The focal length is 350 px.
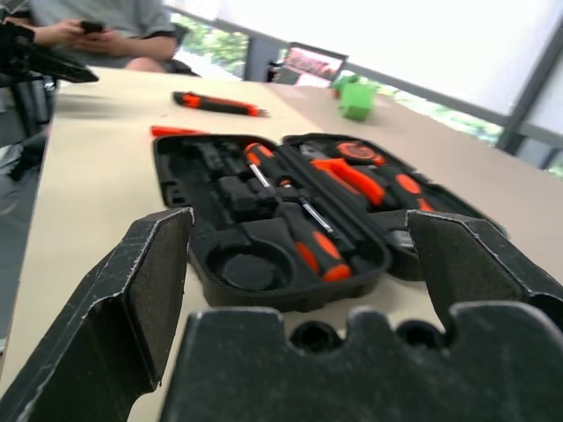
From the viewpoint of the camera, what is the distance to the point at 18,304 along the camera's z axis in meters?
0.193

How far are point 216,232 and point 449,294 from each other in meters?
0.200

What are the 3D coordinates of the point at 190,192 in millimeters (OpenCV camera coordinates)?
(-81, -15, 318)

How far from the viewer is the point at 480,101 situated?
0.888m

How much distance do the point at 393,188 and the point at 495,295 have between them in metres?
0.303

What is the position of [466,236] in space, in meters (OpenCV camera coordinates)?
(0.040, 0.006, 0.073)

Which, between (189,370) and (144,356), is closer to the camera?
(189,370)

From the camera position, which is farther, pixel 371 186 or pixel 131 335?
pixel 371 186

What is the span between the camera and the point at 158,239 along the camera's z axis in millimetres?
74

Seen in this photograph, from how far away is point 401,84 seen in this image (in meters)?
1.043

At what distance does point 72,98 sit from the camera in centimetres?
47.7

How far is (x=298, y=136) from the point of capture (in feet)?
1.464

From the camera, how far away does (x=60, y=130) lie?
1.278ft

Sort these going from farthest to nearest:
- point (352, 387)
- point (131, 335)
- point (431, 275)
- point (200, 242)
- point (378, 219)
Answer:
point (378, 219) → point (200, 242) → point (431, 275) → point (131, 335) → point (352, 387)

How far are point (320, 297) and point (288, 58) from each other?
1174 millimetres

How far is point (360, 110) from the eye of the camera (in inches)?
25.88

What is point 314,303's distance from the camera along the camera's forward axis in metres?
0.222

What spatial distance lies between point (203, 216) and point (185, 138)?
0.432ft

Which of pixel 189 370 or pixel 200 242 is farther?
pixel 200 242

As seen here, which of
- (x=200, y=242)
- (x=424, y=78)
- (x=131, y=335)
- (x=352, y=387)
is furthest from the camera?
(x=424, y=78)

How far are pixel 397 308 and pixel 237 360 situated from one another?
227mm

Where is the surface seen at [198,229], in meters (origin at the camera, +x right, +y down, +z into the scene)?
(-0.058, 0.015, 0.250)

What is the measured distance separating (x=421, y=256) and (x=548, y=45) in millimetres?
916
